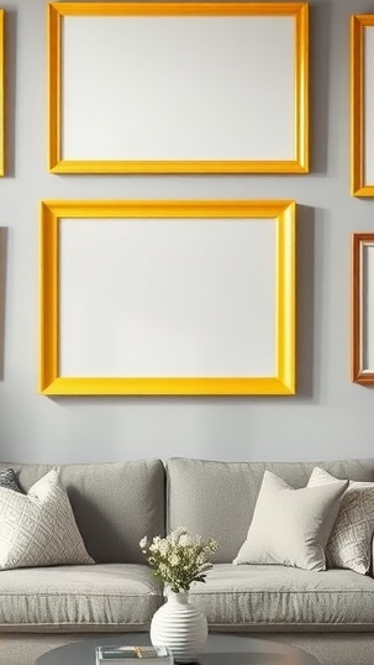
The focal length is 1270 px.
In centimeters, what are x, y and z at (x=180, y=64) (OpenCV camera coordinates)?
(-3, -111, 527)

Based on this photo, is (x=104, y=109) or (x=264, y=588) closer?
(x=264, y=588)

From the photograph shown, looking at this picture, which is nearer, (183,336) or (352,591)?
(352,591)

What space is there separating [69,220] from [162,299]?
0.51 m

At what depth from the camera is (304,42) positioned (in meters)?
5.24

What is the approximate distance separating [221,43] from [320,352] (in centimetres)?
135

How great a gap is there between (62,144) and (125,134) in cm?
26

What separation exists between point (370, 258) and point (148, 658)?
90.0 inches

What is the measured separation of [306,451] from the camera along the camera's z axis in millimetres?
5291

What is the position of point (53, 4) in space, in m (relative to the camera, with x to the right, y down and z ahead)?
(-0.55, -1.35, 5.22)

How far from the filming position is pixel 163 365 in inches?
207

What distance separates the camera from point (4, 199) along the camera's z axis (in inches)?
207

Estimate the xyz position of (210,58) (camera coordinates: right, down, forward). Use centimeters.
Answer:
(10, -113, 527)

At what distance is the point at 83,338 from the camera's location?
526cm

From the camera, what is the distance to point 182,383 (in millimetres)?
5248

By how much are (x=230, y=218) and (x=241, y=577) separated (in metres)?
1.56

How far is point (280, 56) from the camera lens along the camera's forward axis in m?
5.28

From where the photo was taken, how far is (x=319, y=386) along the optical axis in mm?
5291

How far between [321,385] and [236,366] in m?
0.37

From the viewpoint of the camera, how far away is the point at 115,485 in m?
5.00

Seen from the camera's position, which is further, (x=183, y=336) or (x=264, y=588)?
(x=183, y=336)
